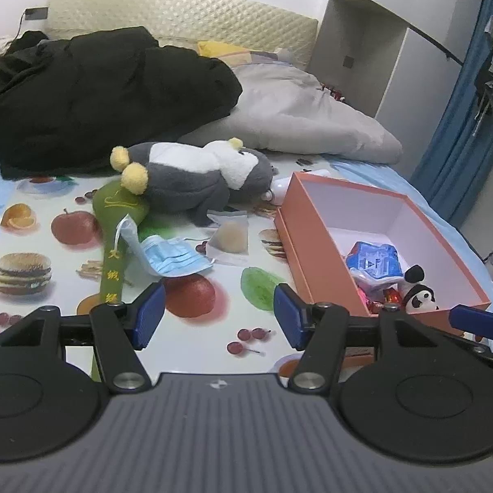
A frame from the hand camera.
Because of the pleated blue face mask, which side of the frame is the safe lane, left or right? Right.
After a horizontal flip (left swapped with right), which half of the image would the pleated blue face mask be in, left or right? Right.
